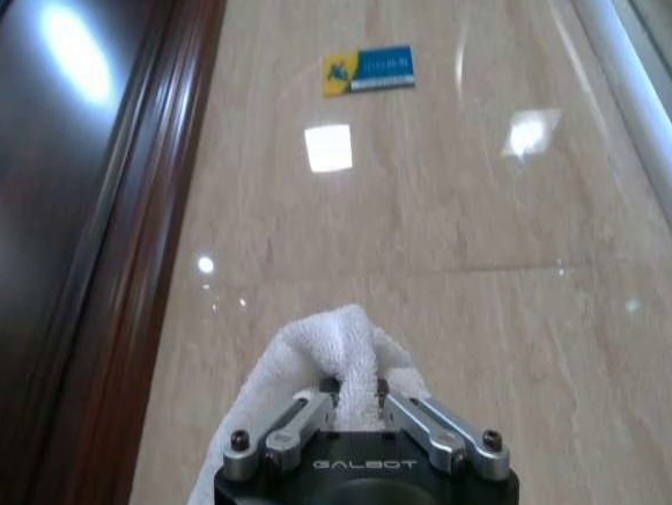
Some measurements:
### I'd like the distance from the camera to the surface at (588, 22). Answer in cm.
55.8 cm

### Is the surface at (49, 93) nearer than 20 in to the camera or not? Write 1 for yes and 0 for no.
0

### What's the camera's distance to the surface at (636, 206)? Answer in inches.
17.1 in

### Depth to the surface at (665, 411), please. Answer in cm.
34.0 cm

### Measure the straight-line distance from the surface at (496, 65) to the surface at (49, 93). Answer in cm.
78.5 cm

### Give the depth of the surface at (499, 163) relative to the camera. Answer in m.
0.476 m

